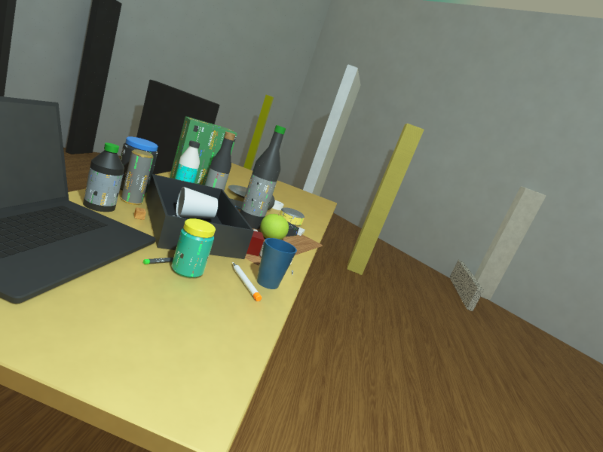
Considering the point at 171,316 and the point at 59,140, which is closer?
the point at 171,316

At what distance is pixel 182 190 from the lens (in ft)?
3.460

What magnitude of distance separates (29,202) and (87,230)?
0.132 metres

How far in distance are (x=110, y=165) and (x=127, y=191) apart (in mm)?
129

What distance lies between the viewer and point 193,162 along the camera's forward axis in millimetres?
1153

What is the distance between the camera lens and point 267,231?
1.091 meters

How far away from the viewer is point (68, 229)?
75.9cm

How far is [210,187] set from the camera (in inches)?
45.09

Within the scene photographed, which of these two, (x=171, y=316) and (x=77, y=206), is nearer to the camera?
(x=171, y=316)

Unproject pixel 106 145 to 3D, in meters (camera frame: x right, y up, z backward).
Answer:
(-0.436, 0.180, -0.890)

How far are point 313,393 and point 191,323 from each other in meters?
1.170

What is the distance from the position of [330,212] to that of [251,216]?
63.1cm

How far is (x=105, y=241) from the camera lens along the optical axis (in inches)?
30.16

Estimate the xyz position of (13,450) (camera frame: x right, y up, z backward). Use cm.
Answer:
(-75.2, -58.5, -103.7)

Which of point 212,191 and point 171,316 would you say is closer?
point 171,316

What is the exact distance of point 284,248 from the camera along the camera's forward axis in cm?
87.3

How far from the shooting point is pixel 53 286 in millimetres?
596
